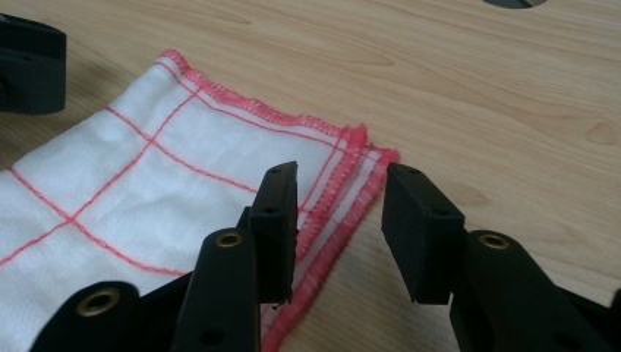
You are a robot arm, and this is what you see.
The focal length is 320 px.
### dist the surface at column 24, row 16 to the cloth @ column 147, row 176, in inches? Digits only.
7.6

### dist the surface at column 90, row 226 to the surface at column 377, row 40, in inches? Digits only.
7.0

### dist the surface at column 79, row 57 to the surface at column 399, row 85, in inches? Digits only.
7.9

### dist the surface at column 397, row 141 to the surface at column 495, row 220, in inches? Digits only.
2.1

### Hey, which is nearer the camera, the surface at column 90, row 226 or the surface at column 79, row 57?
surface at column 90, row 226

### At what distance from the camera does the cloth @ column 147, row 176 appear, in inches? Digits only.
5.8

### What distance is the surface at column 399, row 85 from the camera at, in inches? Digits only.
6.7

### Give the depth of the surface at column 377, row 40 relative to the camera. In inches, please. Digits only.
7.5

